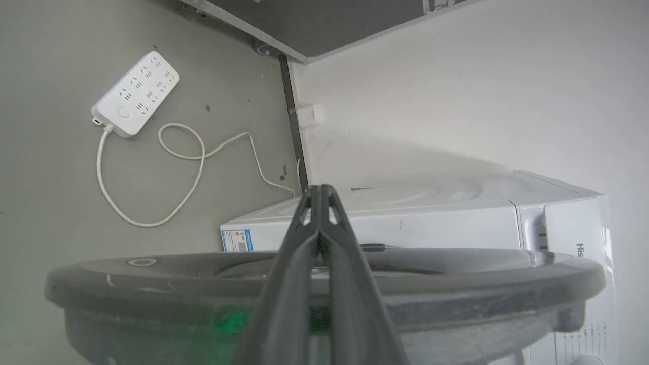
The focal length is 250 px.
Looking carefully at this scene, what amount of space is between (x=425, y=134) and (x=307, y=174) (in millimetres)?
569

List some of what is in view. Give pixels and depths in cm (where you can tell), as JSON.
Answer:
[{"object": "machine", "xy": [456, 223]}, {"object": "white power strip", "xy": [135, 94], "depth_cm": 58.6}]

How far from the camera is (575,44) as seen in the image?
0.786 meters

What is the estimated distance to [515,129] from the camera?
0.874 metres

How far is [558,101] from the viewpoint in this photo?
2.671 ft

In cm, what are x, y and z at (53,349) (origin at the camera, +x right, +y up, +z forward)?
(-47.5, -30.6, 40.1)

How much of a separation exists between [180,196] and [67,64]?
1.217 ft

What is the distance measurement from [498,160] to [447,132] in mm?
206

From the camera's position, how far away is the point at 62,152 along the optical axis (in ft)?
1.510

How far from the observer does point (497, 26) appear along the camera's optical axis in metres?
0.883

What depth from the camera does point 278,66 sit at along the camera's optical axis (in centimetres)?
120.0

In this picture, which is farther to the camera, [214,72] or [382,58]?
[382,58]

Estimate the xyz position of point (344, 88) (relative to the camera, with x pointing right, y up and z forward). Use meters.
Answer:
(0.105, 0.409, 1.153)

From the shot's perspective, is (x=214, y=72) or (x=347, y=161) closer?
(x=214, y=72)

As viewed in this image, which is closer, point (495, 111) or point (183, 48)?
point (183, 48)

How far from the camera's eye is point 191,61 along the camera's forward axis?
765mm

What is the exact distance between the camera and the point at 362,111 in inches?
43.99

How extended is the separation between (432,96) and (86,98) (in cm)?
107.4
